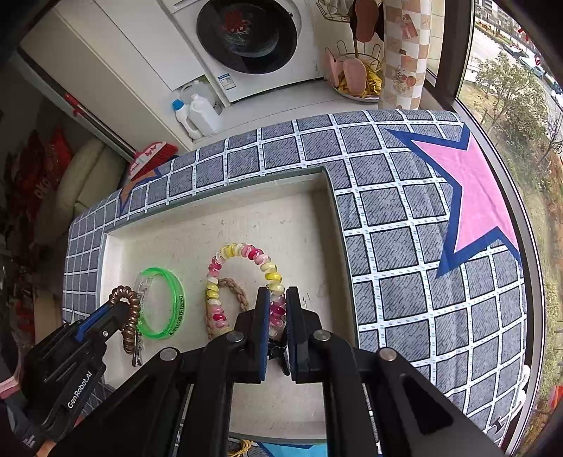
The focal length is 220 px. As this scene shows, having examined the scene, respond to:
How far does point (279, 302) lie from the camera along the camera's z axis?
4.84 inches

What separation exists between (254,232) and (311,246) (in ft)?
0.177

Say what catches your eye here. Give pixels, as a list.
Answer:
- yellow band [241, 448]
- pink-yellow coil tie [243, 267]

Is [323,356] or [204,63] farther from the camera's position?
[204,63]

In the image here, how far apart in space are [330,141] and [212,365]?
0.216 m

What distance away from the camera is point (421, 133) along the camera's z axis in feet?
0.580

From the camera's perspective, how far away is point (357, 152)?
0.192 m

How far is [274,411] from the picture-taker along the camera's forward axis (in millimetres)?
142

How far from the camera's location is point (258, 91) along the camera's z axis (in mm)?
1045

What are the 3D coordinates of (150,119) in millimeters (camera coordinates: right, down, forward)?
(-606, -584, 801)

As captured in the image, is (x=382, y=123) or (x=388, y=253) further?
(x=382, y=123)

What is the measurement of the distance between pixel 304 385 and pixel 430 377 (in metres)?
0.107

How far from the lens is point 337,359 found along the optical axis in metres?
0.061

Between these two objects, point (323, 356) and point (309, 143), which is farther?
point (309, 143)

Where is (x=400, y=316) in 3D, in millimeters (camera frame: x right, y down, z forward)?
(97, 59, 141)

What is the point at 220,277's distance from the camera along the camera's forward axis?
0.625ft

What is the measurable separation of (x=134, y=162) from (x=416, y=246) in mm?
1188

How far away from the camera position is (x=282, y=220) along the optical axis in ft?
0.628
